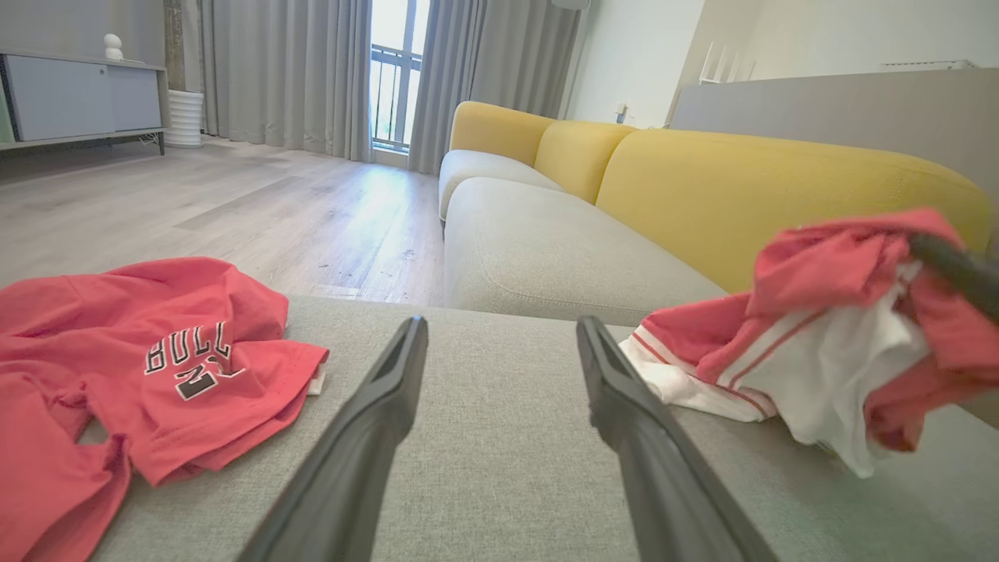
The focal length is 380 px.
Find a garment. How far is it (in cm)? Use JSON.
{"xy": [851, 346], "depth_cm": 21.0}
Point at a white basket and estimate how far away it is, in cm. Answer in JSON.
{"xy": [182, 135], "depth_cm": 245.9}
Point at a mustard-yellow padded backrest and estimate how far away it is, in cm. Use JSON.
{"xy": [709, 190], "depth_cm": 97.3}
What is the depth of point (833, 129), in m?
0.988
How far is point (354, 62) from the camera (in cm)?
308.0
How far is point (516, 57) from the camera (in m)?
3.214
